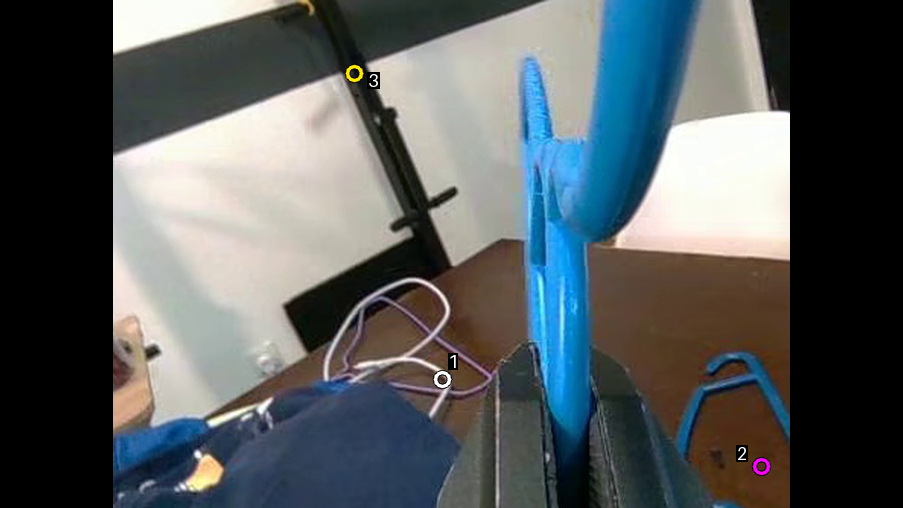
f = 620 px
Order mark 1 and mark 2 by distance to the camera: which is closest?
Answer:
mark 2
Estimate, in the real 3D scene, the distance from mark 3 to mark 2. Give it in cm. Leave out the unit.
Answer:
116.8
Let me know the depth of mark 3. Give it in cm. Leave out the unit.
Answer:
131.5
